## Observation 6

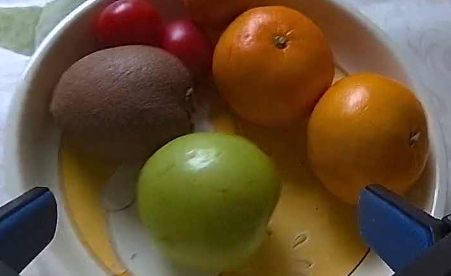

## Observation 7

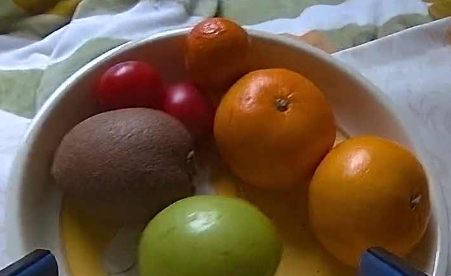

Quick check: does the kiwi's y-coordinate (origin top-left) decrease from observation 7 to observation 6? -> yes
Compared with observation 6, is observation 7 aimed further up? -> yes
